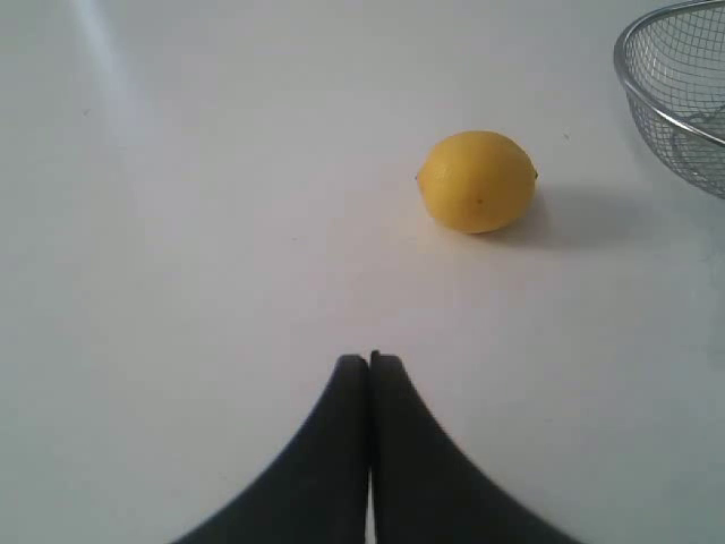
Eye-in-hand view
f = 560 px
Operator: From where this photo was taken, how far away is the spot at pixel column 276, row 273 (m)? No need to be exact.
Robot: 0.30
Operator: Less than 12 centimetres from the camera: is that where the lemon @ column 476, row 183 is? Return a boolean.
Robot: false
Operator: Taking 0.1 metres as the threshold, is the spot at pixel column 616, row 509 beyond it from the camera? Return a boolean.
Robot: true
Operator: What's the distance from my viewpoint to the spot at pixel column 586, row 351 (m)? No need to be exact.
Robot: 0.26
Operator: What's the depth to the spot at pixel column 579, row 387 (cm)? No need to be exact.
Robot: 25
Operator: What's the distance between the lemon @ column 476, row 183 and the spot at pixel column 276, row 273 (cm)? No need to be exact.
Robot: 12
